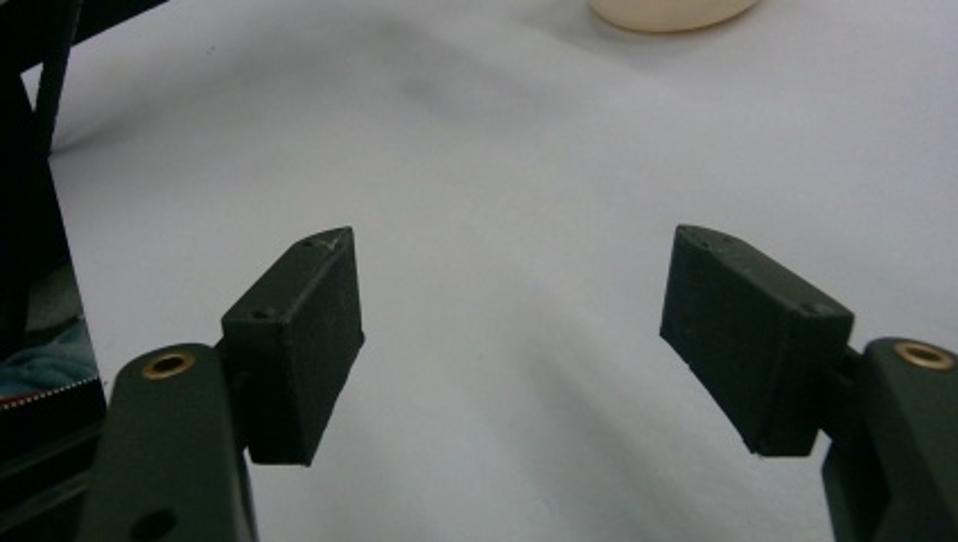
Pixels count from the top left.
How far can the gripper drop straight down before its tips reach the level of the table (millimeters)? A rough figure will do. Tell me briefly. The drop is 55 millimeters.
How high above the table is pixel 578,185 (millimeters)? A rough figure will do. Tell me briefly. It's 0 millimeters up.
